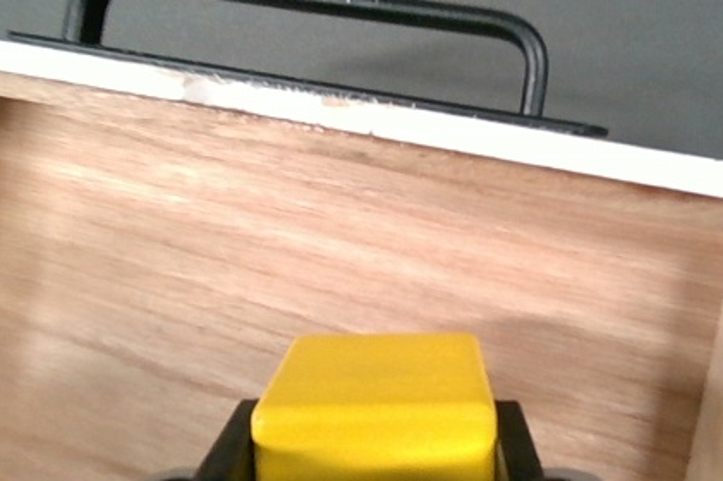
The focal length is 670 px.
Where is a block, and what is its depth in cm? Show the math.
Location: (373, 425)
Endpoints: (256, 475), (493, 475)
Apparent span = 493 − 256 = 237 px
Real span ≈ 4.8 cm
Distance from the camera = focal length × real span / apparent span = 670 × 4.8 / 237 = 13.6 cm
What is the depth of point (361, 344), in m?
0.173
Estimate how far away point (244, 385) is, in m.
0.263
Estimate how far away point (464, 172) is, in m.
0.213
